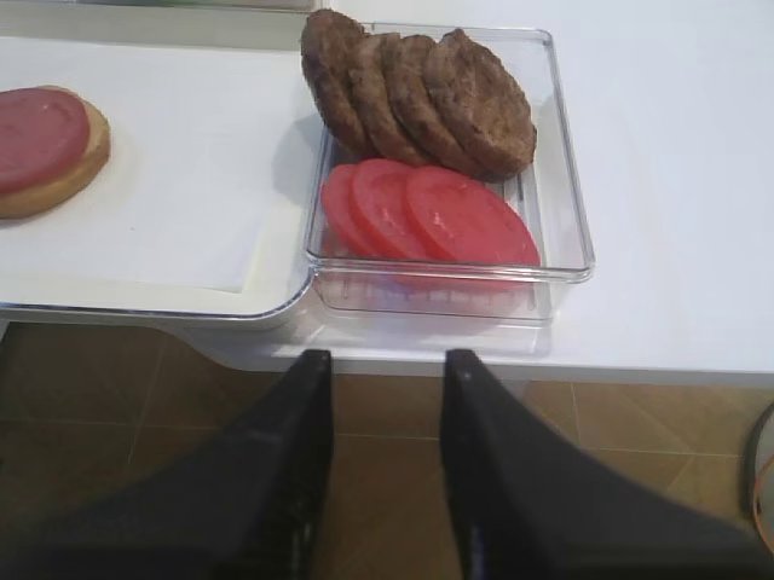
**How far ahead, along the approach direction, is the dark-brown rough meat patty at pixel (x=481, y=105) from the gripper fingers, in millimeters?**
250

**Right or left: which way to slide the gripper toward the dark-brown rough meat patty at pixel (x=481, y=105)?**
right

